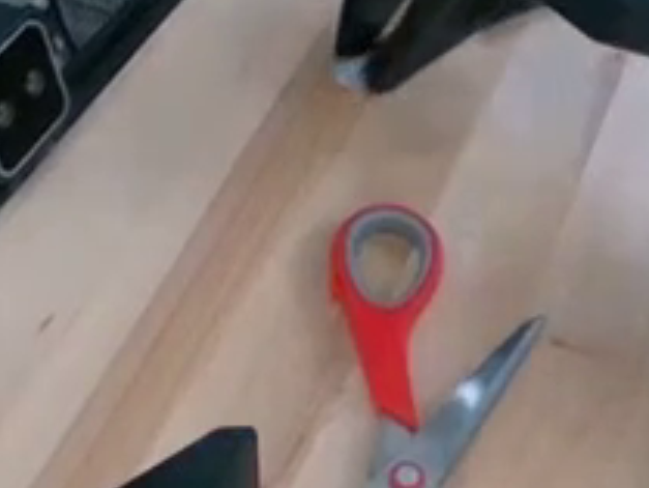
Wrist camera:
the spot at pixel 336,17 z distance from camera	44.2 cm
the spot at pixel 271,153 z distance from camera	38.8 cm
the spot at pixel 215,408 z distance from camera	31.6 cm
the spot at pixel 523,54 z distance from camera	42.9 cm
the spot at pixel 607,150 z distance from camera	39.3 cm
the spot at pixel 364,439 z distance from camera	30.9 cm
